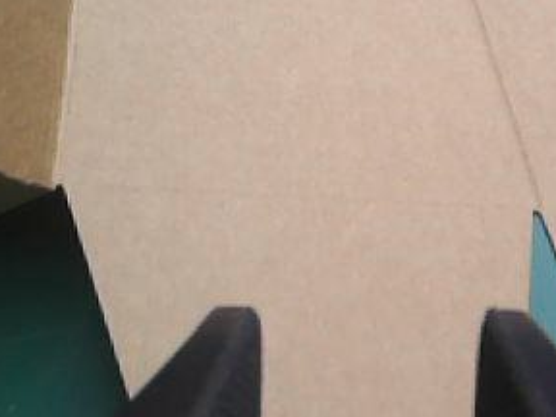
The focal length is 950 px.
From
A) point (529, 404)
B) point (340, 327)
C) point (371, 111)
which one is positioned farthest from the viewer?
point (371, 111)

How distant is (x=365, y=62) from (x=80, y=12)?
0.399 feet

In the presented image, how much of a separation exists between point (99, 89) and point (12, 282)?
0.077 metres

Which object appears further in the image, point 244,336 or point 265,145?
point 265,145

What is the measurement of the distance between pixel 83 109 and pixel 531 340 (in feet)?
0.904

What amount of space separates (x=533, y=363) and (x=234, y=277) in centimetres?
22.8

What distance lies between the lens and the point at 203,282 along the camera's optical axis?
12.73 inches

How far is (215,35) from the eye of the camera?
0.402 m

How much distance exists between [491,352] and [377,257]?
0.234 meters

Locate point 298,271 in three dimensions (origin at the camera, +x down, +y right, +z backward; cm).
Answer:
(2.2, 0.7, -33.3)

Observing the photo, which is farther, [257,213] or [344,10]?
[344,10]

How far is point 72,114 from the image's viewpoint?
14.04 inches

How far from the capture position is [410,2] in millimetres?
445

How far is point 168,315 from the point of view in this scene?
31.3 cm

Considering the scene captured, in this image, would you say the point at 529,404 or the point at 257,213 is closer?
the point at 529,404

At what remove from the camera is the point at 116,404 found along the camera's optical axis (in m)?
0.329

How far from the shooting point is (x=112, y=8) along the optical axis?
0.398 meters

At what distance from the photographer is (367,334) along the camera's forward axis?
0.322 m

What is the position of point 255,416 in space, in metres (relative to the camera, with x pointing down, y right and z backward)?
(0.025, -0.003, -0.119)

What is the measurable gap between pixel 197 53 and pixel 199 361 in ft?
0.986

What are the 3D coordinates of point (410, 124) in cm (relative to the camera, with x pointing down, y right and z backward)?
(-3.5, 5.5, -39.2)

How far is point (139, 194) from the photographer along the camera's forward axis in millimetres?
341

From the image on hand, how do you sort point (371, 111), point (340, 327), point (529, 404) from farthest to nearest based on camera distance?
point (371, 111), point (340, 327), point (529, 404)
